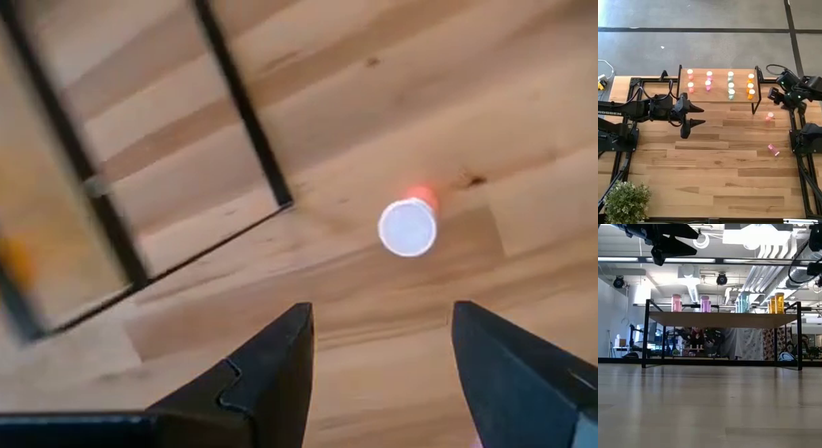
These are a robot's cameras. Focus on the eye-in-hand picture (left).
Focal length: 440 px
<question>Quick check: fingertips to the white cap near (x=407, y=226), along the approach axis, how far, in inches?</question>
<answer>3.9 inches.</answer>
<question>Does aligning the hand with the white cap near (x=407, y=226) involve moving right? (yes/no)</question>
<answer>Yes.</answer>
